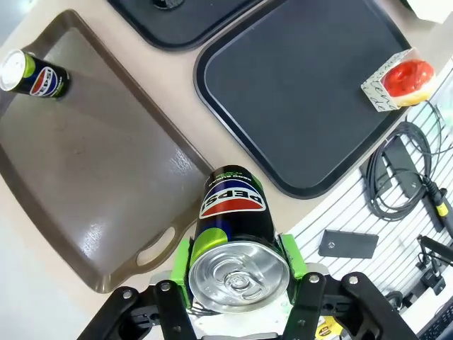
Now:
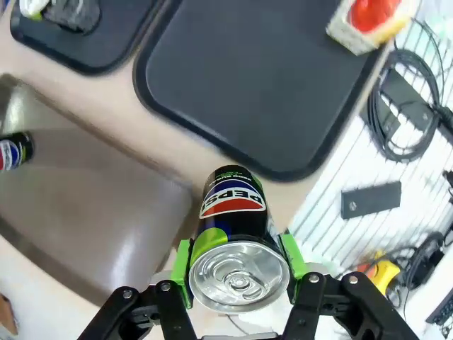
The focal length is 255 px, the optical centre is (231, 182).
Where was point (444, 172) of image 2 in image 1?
[419, 236]
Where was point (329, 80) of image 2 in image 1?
[351, 125]
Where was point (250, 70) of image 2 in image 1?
[293, 95]
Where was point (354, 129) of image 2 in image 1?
[351, 179]
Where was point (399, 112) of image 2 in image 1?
[393, 176]
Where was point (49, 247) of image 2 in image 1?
[42, 191]
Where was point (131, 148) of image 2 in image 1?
[168, 123]
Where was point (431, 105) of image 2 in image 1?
[422, 177]
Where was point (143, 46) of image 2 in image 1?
[213, 41]
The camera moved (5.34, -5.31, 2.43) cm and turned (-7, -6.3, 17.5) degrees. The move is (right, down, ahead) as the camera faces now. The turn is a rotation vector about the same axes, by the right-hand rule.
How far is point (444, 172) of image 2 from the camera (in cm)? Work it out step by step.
Match in image 1: (419, 236)
Lens distortion: too large to triangulate
Depth ≈ 41.4 cm
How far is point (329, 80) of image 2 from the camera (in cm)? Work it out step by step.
Match in image 1: (351, 125)
Lens distortion: too large to triangulate
Depth ≈ 29.2 cm
